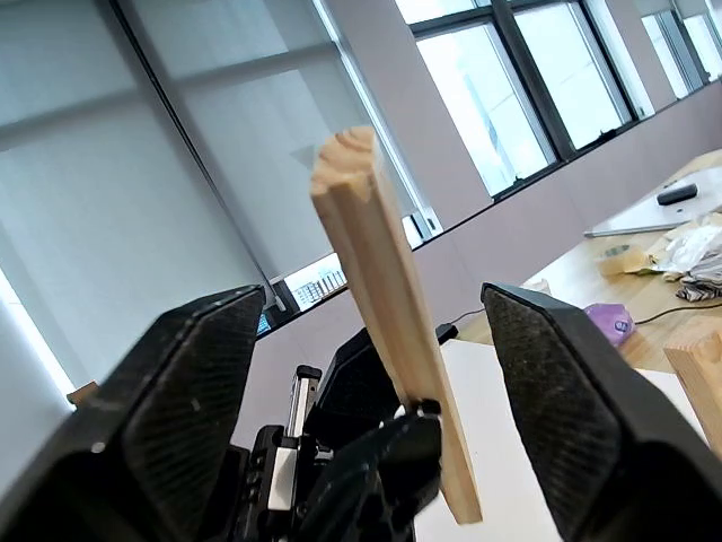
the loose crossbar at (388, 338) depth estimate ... 8.6 cm.
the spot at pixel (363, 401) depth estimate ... 15.0 cm.
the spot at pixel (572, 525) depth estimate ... 6.3 cm.
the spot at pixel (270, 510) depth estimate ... 12.9 cm.
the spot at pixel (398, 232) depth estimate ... 8.0 cm.
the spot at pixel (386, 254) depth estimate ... 8.1 cm.
